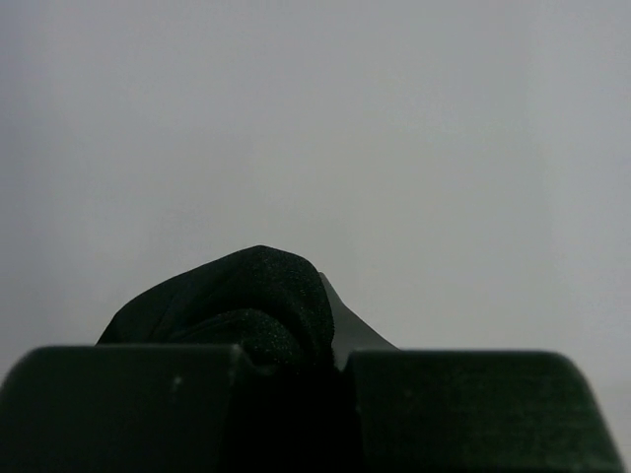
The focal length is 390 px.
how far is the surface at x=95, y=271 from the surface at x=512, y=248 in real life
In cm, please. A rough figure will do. 35
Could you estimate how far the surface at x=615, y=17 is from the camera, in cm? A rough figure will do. 29
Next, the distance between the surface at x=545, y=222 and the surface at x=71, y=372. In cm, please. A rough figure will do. 35
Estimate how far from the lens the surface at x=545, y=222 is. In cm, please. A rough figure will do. 32
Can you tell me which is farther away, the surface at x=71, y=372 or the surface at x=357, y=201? surface at x=357, y=201
